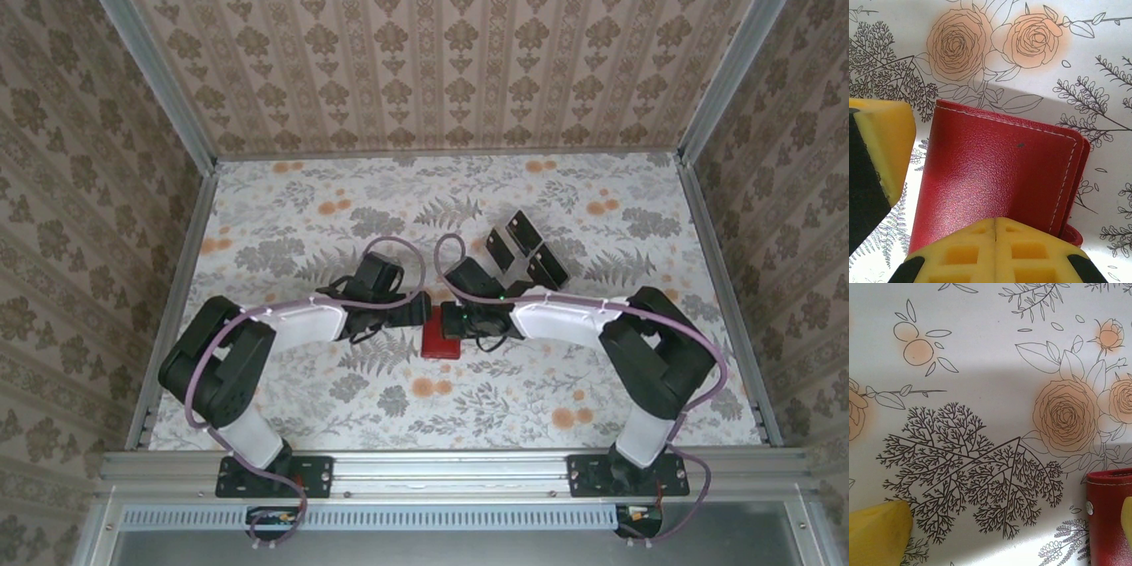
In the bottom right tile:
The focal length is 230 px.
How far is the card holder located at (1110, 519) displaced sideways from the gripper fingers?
Looks like 4.3cm to the right.
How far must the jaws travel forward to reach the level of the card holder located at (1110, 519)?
About 0.6cm.
